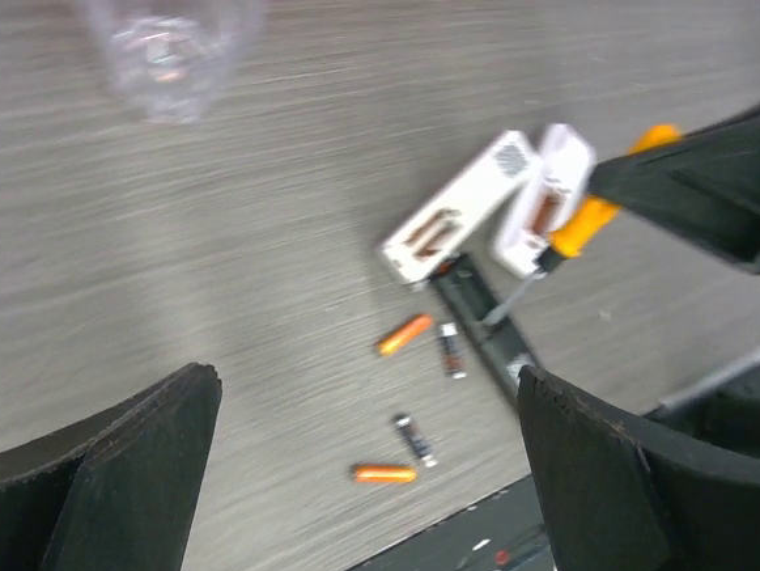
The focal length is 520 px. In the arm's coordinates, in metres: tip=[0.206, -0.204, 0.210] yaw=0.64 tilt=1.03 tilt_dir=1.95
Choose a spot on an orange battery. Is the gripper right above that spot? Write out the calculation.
Orange battery: at (423, 321)
Going straight down, the gripper lands at: (251, 373)
Gap right in the image ~ 0.118 m
Gap up in the image ~ 0.037 m
Image right, in the arm's axes = (cos(yaw), sin(yaw)) = (cos(0.64), sin(0.64)) = (0.802, 0.597)
Image up, in the arm's axes = (-sin(yaw), cos(yaw)) = (-0.597, 0.802)
Move = gap right * image right + gap up * image up = 0.118 * (0.802, 0.597) + 0.037 * (-0.597, 0.802) = (0.073, 0.100) m
Target = tip + move = (0.206, -0.204) + (0.073, 0.100) = (0.279, -0.104) m
Length of the move = sqrt(0.073**2 + 0.100**2) = 0.124 m
Lined up (within 0.02 m)? 0.124 >= 0.02, so no
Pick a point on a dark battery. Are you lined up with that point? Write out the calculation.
Dark battery: at (406, 424)
Going straight down, the gripper lands at: (251, 373)
Gap right in the image ~ 0.108 m
Gap up in the image ~ -0.036 m
Image right, in the arm's axes = (cos(yaw), sin(yaw)) = (cos(0.64), sin(0.64)) = (0.802, 0.597)
Image up, in the arm's axes = (-sin(yaw), cos(yaw)) = (-0.597, 0.802)
Move = gap right * image right + gap up * image up = 0.108 * (0.802, 0.597) + (-0.036) * (-0.597, 0.802) = (0.108, 0.036) m
Target = tip + move = (0.206, -0.204) + (0.108, 0.036) = (0.314, -0.168) m
Length of the move = sqrt(0.108**2 + 0.036**2) = 0.114 m
Lined up (within 0.02 m)? 0.114 >= 0.02, so no
